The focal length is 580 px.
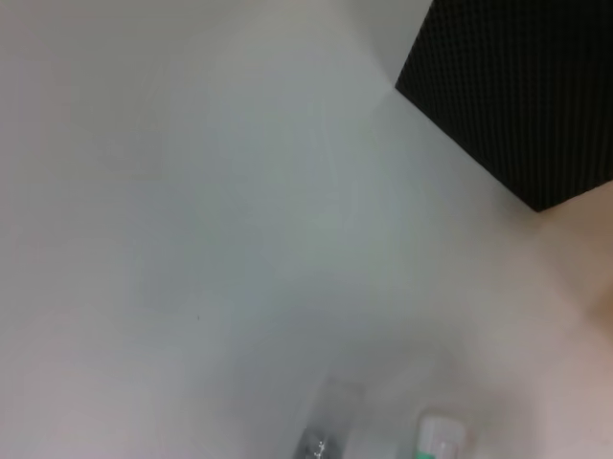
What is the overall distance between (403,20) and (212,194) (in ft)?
0.32

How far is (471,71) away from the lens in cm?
17.1

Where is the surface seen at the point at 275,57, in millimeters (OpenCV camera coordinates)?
(-14, -65, 217)

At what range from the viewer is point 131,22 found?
0.22m

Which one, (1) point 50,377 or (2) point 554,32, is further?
(1) point 50,377

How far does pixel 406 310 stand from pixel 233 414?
0.07m

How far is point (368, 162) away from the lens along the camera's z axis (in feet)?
0.69

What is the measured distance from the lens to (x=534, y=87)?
156mm

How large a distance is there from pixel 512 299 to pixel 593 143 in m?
0.07

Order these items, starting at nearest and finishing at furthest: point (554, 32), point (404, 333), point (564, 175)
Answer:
point (554, 32)
point (564, 175)
point (404, 333)

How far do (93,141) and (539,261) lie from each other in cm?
16.5

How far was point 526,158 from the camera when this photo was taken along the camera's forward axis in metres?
0.19

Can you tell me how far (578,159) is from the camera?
16.8 cm

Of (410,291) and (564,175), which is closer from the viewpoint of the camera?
(564,175)

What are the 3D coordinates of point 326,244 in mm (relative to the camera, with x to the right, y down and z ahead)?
(5, 5, 206)

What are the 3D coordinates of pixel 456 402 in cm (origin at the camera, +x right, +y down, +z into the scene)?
(4.9, 5.8, 19.8)

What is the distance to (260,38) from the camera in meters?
0.22

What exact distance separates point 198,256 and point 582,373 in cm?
13.9

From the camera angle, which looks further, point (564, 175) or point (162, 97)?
point (162, 97)

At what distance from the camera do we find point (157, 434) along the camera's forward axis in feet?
0.63

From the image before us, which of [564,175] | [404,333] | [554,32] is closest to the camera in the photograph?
[554,32]

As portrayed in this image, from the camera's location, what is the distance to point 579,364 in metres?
0.20

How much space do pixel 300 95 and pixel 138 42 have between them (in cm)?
6.3
